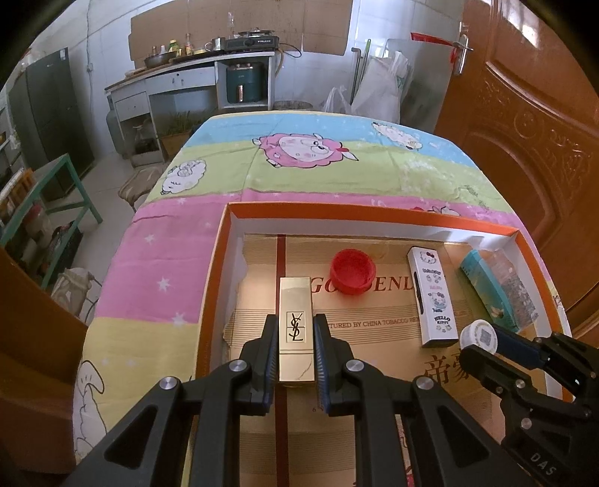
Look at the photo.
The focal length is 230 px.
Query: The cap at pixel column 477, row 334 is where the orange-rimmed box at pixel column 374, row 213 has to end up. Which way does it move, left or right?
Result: right
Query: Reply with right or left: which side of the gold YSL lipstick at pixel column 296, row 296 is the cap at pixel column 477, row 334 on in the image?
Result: right
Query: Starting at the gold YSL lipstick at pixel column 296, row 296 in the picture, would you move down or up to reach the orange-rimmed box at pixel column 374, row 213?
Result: up
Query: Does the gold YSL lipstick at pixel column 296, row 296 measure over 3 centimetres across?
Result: nope
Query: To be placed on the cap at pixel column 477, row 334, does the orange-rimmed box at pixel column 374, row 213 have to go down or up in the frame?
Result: down
